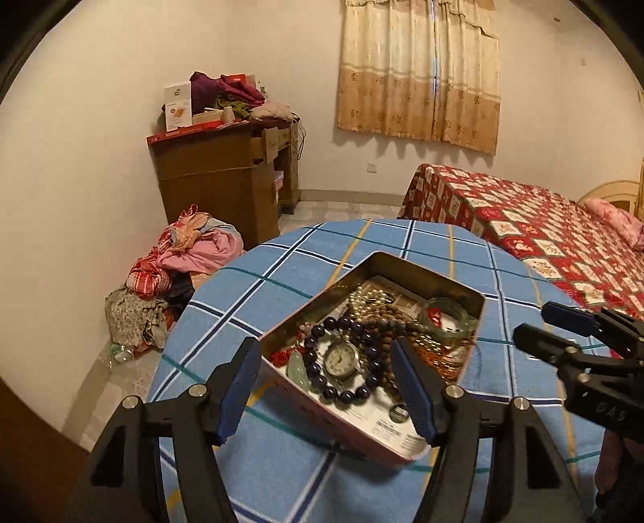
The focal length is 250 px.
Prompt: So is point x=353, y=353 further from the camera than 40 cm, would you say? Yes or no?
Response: No

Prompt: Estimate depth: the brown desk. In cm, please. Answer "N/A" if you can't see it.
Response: 103.9 cm

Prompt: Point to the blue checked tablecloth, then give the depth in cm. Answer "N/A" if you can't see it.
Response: x=282, y=474, 13.2 cm

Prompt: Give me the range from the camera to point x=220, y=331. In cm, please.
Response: 23.7 cm

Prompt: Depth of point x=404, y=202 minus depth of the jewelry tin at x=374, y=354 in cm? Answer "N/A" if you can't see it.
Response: 122.7 cm

